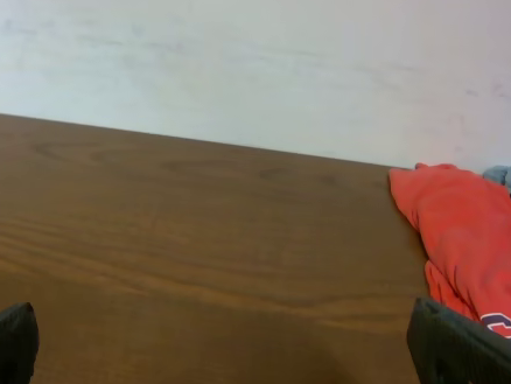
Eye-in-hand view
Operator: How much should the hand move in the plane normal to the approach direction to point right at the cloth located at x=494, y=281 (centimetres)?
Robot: To line the gripper up with the cloth located at x=494, y=281 in its own frame, it should move 24.2 cm to the right and 13.9 cm down.
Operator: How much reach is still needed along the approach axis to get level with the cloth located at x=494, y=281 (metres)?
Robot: Approximately 0.200 m.
